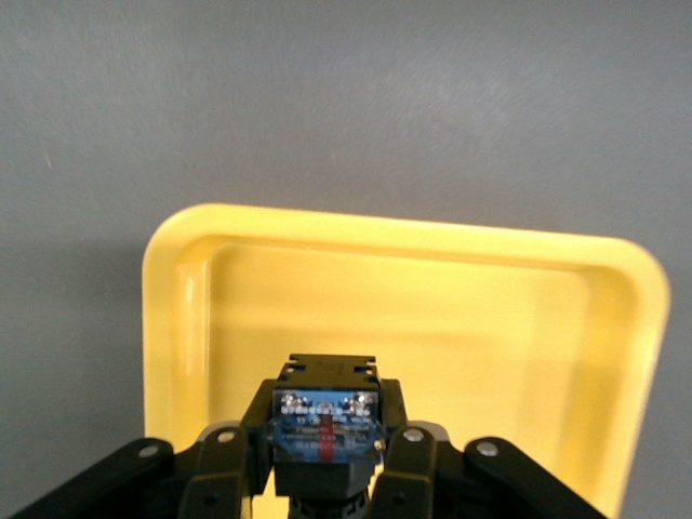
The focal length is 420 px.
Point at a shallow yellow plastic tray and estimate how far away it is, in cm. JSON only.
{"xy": [517, 335], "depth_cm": 24.6}
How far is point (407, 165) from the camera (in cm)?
22.7
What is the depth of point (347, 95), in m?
0.220
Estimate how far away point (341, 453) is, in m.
0.135
